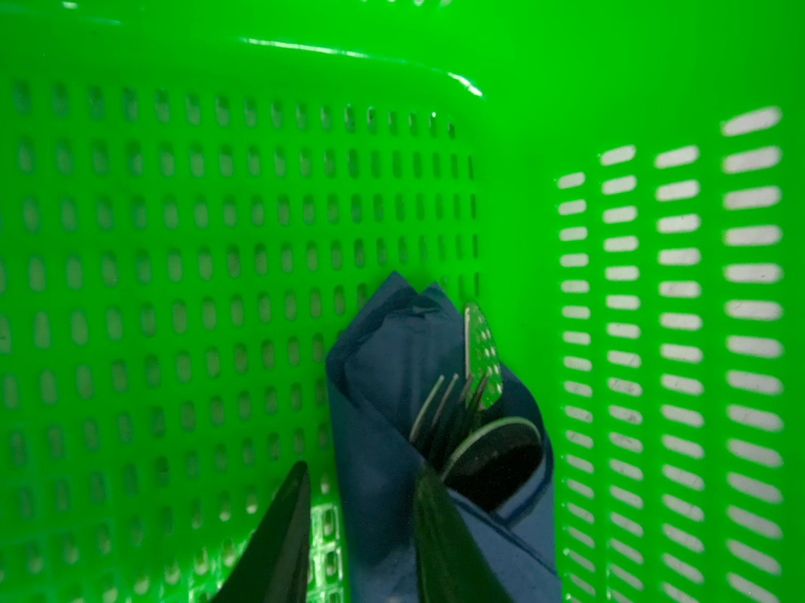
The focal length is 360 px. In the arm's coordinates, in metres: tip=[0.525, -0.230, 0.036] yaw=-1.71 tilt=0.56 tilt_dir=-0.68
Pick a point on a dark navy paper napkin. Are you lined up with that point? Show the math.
Dark navy paper napkin: pixel (378, 407)
Going straight down, the gripper lands at: (362, 487)
Offset right in the image ≈ 0.006 m
Offset up in the image ≈ 0.017 m
Image right, in the arm's axes = (cos(yaw), sin(yaw)) = (cos(-1.71), sin(-1.71)) = (-0.139, -0.990)
Image up, in the arm's axes = (-sin(yaw), cos(yaw)) = (0.990, -0.139)
Move = offset right · image right + offset up · image up = 0.006 · (-0.139, -0.990) + 0.017 · (0.990, -0.139) = (0.016, -0.008) m
Goal = tip + move = (0.525, -0.230) + (0.016, -0.008) = (0.541, -0.238) m
Distance to move = √(0.016² + (-0.008)²) = 0.018 m
Lined up (within 0.02 m)? 0.018 < 0.02, so yes
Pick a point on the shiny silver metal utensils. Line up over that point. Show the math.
Shiny silver metal utensils: pixel (500, 451)
Going straight down, the gripper lands at: (362, 487)
Offset right in the image ≈ 0.037 m
Offset up in the image ≈ 0.006 m
Image right, in the arm's axes = (cos(yaw), sin(yaw)) = (cos(-1.71), sin(-1.71)) = (-0.139, -0.990)
Image up, in the arm's axes = (-sin(yaw), cos(yaw)) = (0.990, -0.139)
Move = offset right · image right + offset up · image up = 0.037 · (-0.139, -0.990) + 0.006 · (0.990, -0.139) = (0.001, -0.037) m
Goal = tip + move = (0.525, -0.230) + (0.001, -0.037) = (0.526, -0.267) m
Distance to move = √(0.001² + (-0.037)²) = 0.037 m
Lined up already (within 0.02 m)? 0.037 ≥ 0.02, so no
